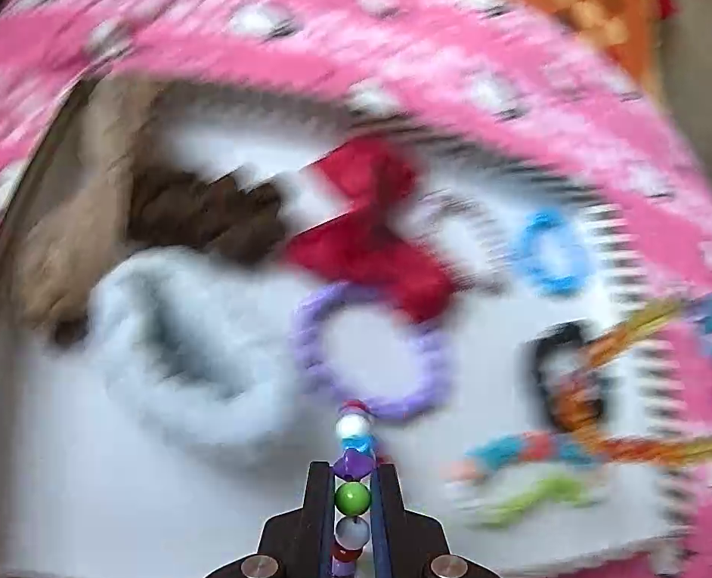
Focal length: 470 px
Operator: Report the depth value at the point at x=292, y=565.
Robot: 74 mm
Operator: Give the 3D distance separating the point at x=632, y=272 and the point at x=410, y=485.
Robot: 199 mm
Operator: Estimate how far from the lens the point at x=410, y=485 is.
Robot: 179 mm
